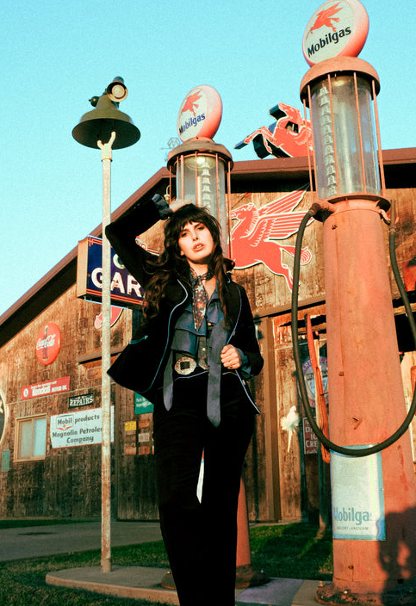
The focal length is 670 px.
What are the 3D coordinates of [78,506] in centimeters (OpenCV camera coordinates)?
(-313, 494, 1664)

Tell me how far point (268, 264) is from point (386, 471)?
29.1ft

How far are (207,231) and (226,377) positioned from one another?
0.70m

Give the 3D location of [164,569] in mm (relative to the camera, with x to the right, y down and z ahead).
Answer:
(-385, 2400, 6162)

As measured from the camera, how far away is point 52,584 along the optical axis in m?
5.88

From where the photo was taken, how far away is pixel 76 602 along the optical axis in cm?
479

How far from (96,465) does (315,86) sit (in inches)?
512

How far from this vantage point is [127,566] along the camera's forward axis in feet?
21.3

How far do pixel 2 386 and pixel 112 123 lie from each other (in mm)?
15414

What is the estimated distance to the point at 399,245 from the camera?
10.9 meters

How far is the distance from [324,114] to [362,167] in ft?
1.77

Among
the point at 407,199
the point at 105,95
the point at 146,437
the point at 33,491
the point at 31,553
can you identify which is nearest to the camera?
the point at 105,95

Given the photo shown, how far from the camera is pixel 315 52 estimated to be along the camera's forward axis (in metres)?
5.14

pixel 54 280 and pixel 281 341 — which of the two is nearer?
pixel 281 341

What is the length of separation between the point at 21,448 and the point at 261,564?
557 inches

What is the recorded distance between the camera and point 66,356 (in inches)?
715

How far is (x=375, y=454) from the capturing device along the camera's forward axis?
13.8 ft

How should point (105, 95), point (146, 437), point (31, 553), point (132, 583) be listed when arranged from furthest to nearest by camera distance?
point (146, 437)
point (31, 553)
point (105, 95)
point (132, 583)

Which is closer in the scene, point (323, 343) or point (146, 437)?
point (323, 343)

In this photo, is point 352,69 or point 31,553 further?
point 31,553

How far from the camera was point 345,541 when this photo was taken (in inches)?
166

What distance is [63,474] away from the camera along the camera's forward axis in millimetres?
17302

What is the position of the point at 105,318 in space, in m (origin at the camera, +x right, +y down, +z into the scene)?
(-1.03, 0.15, 6.85)
